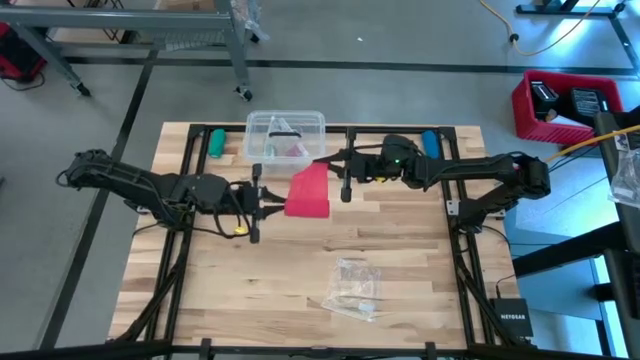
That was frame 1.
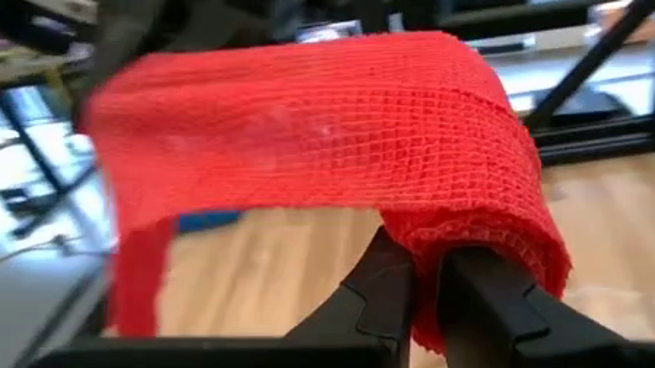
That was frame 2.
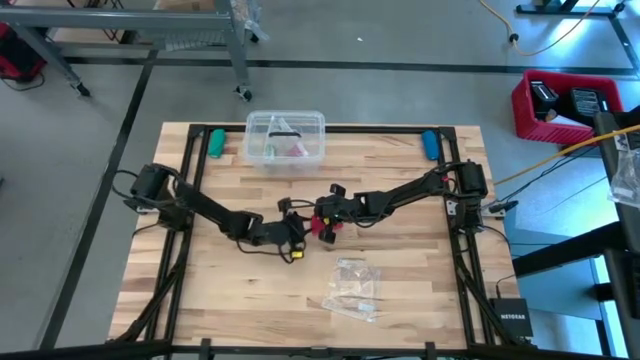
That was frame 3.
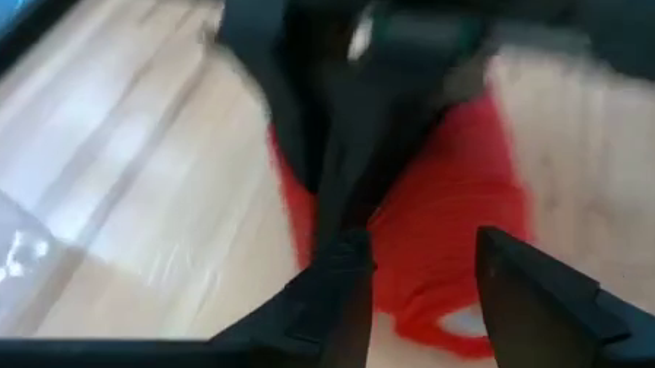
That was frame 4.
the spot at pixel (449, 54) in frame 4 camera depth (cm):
10.8
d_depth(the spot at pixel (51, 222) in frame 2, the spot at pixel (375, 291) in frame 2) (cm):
270.3
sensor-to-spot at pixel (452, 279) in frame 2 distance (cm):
8.1
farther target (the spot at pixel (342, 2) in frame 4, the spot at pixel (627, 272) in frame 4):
spot at pixel (627, 272) in frame 4
